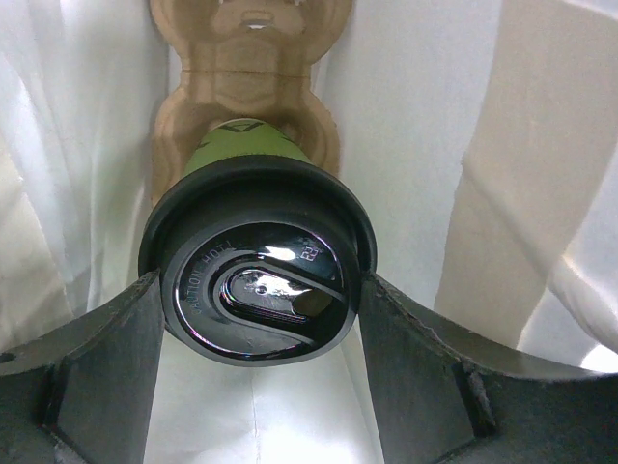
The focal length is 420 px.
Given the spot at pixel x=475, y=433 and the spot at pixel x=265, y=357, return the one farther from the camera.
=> the spot at pixel x=265, y=357
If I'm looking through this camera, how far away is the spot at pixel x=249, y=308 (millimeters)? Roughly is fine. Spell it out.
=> one hundred forty-eight millimetres
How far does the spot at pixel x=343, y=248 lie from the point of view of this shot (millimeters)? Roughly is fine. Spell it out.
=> one hundred thirty-seven millimetres
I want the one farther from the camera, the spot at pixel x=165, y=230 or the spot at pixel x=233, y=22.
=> the spot at pixel x=233, y=22
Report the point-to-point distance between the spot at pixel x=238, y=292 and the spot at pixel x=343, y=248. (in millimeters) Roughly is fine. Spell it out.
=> thirty-nine millimetres
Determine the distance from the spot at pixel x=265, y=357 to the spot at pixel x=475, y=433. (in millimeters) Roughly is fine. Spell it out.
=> one hundred millimetres
